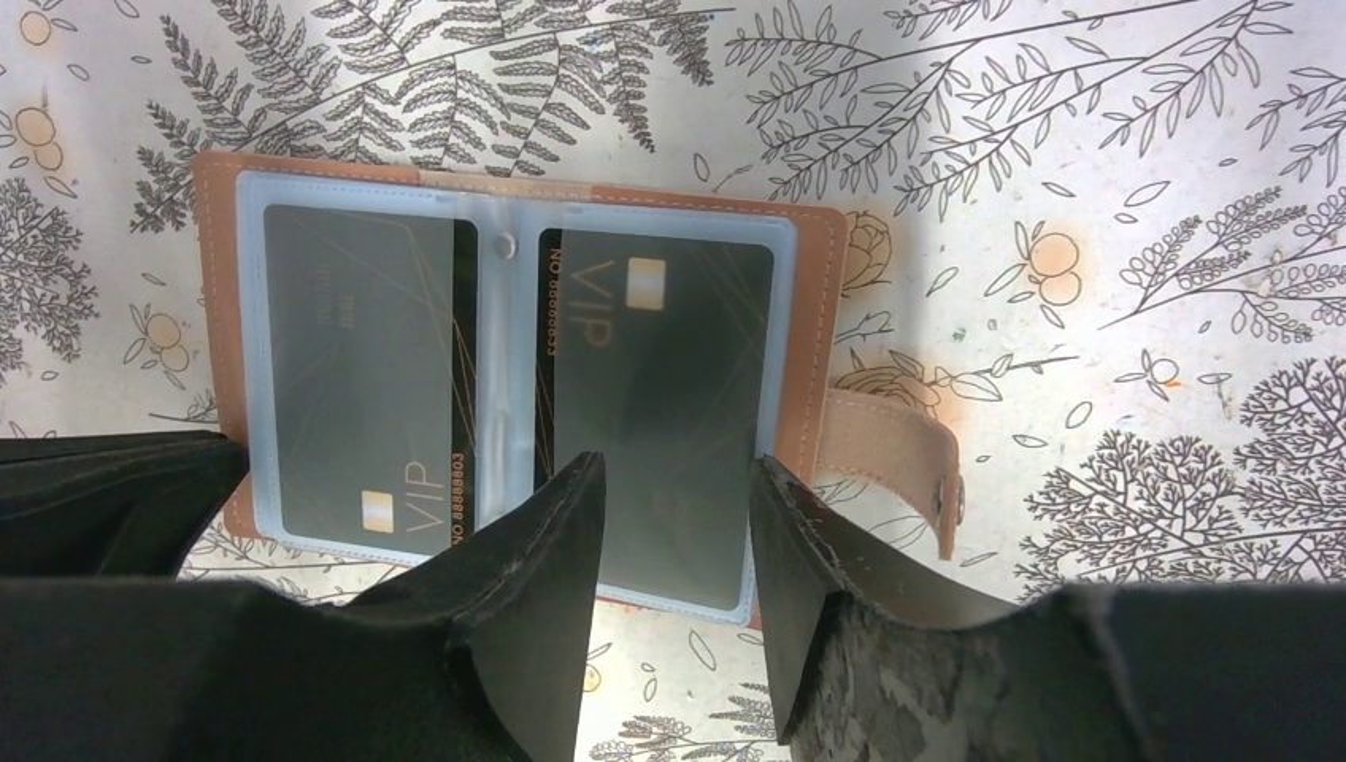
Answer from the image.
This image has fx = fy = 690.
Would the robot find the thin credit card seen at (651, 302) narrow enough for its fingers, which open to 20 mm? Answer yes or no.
no
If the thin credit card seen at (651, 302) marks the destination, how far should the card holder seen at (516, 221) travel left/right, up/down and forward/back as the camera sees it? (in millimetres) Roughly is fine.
30 mm right, then 18 mm down, then 1 mm back
